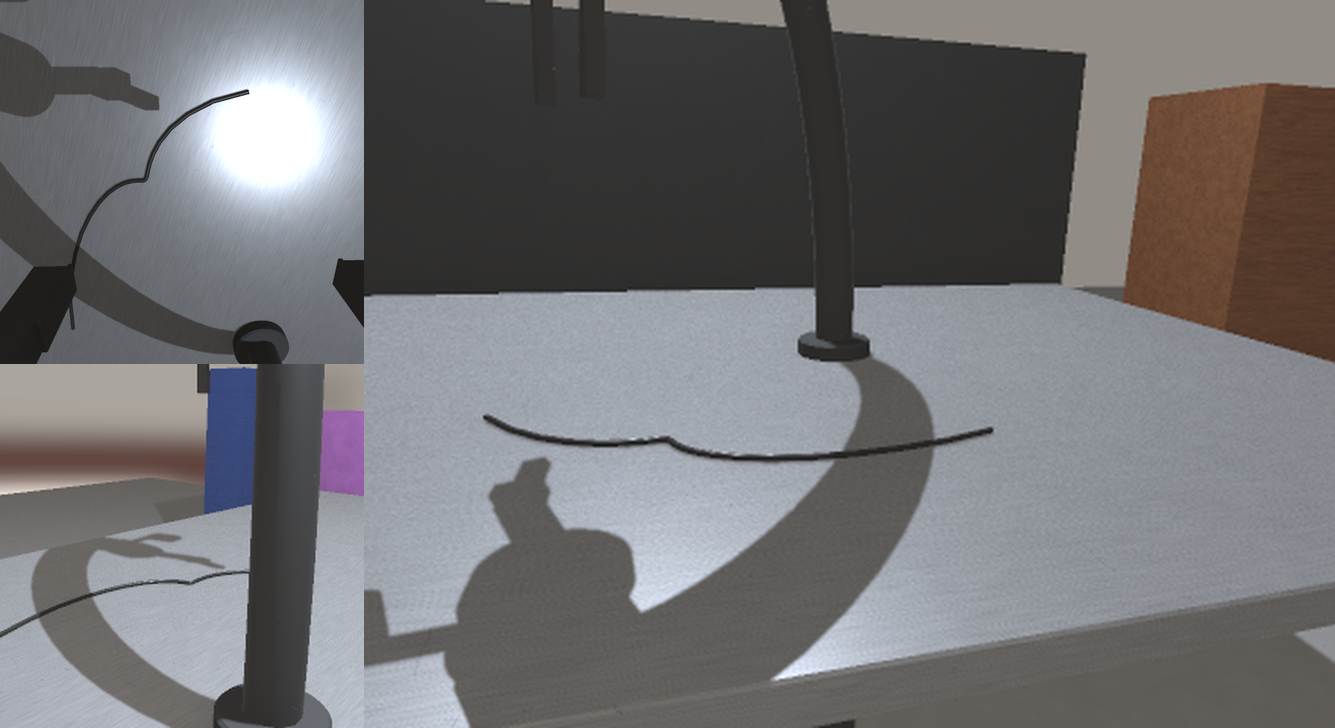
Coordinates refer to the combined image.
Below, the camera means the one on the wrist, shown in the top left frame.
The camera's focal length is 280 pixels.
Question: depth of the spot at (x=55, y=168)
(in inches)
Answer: Approx. 14.9 inches.

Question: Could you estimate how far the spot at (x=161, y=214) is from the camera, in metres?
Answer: Approx. 0.402 metres.

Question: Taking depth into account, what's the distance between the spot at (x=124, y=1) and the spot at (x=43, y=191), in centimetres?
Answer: Approx. 25.8 centimetres.

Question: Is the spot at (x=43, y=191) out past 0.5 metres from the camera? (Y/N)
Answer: N.

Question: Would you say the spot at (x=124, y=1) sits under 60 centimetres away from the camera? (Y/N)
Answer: Y.

